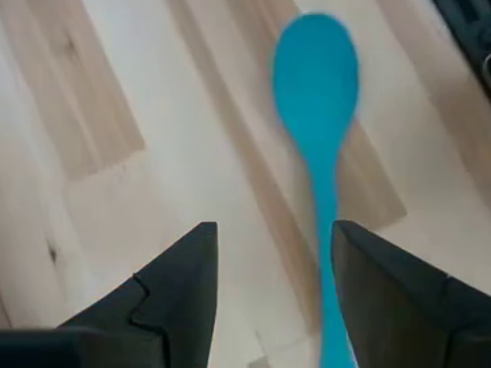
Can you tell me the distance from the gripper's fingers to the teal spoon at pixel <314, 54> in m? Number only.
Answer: 0.110
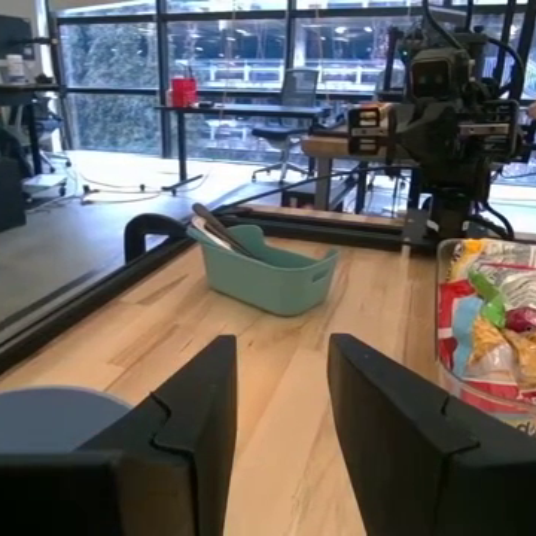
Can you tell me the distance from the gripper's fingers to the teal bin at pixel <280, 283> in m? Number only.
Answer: 0.390
